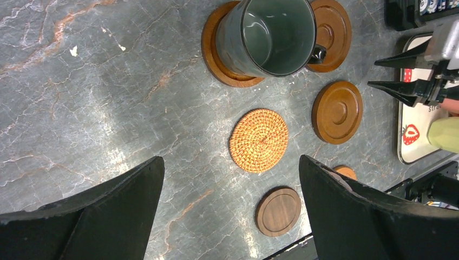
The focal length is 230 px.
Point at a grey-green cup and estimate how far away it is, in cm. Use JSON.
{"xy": [265, 40], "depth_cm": 31.5}
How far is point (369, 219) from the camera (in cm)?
7.2
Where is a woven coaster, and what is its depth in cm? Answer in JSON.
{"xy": [258, 140], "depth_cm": 35.1}
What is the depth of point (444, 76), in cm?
28.4
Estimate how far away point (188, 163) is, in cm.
32.1
